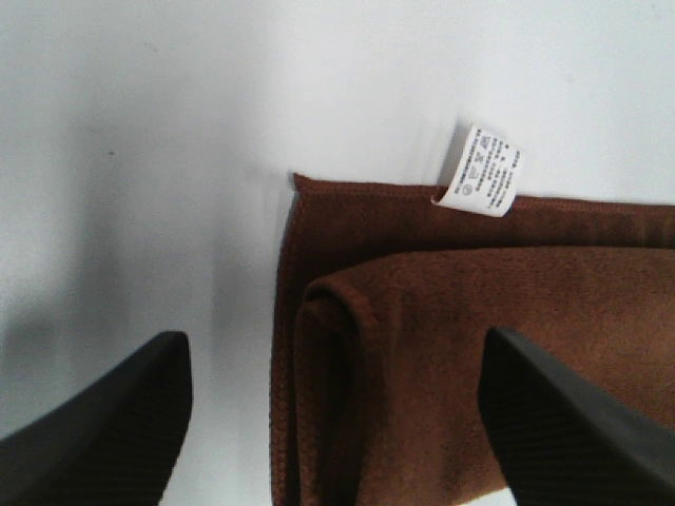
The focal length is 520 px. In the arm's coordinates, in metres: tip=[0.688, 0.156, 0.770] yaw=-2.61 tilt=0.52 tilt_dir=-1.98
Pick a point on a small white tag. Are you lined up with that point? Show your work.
Small white tag: at (481, 170)
Spot straight below the gripper: (301, 343)
Offset right in the image ≈ 0.075 m
Offset up in the image ≈ 0.049 m
Image right, in the arm's axes = (cos(yaw), sin(yaw)) = (cos(-2.61), sin(-2.61)) = (-0.862, -0.507)
Image up, in the arm's axes = (-sin(yaw), cos(yaw)) = (0.507, -0.862)
Move = offset right × image right + offset up × image up = 0.075 × (-0.862, -0.507) + 0.049 × (0.507, -0.862) = (-0.040, -0.080) m
New position = tip + move = (0.688, 0.156) + (-0.040, -0.080) = (0.648, 0.076) m
Distance to move = √((-0.040)² + (-0.080)²) = 0.089 m
Lined up (within 0.02 m)? 0.089 ≥ 0.02, so no
